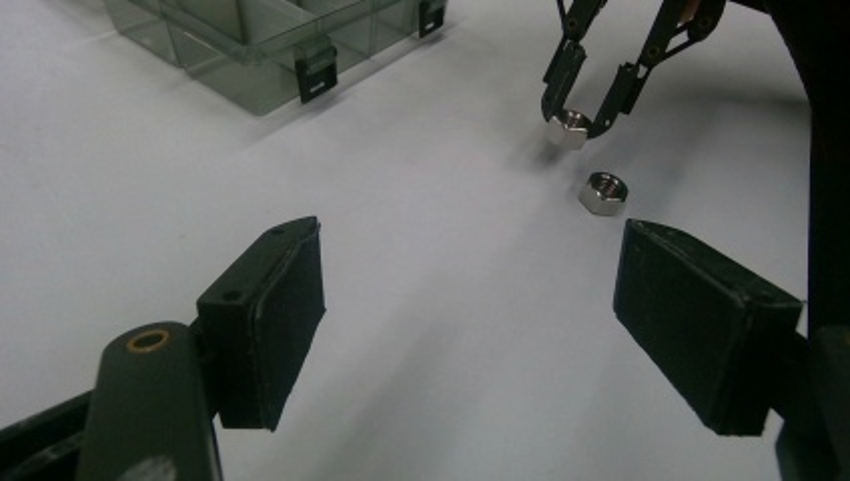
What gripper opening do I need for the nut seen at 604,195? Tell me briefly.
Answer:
2.2 centimetres wide.
